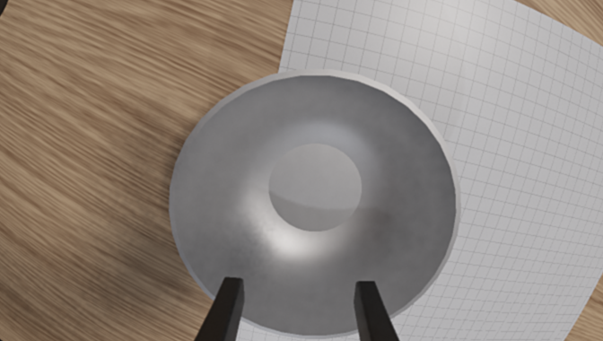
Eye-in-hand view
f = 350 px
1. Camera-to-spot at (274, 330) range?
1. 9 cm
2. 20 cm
2. 20 cm
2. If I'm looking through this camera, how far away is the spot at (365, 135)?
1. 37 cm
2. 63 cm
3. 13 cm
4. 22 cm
4. 22 cm
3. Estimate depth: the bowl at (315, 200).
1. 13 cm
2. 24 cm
2. 24 cm
